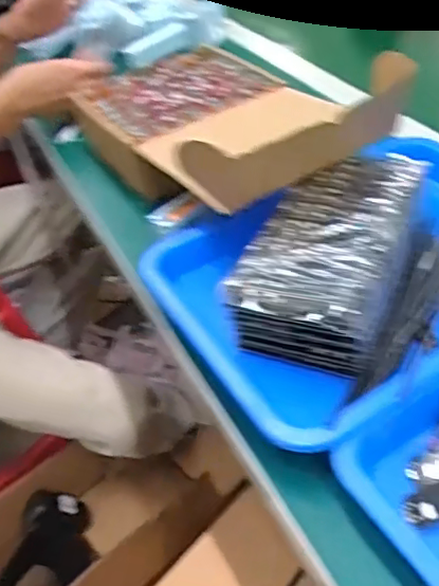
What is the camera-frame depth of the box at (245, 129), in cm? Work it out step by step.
Edge pixels: (72, 112), (397, 118)
Actual size across the line of sight ~ 34.5 cm
Size in pixels = sqrt((397 - 72)**2 + (118 - 112)**2) = 325 px
Focal length ~ 620 px
Distance = focal length * actual size / size in pixels = 620 * 34.5 / 325 = 65.8 cm
